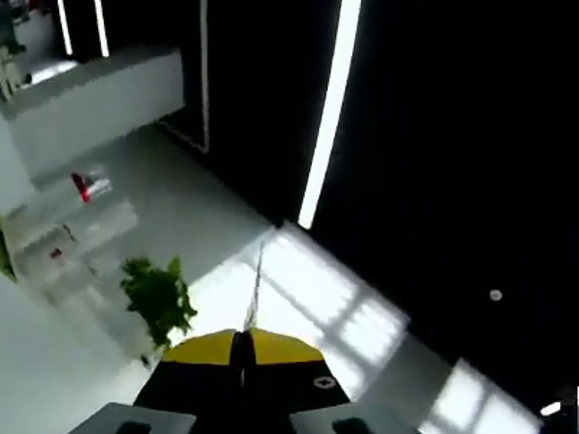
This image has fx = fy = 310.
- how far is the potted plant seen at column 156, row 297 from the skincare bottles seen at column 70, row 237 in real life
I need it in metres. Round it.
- Roughly 0.7m
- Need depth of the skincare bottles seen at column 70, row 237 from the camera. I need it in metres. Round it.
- Roughly 0.3m
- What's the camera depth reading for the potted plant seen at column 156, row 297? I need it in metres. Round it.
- Roughly 1.0m
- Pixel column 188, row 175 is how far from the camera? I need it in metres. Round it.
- Roughly 3.4m
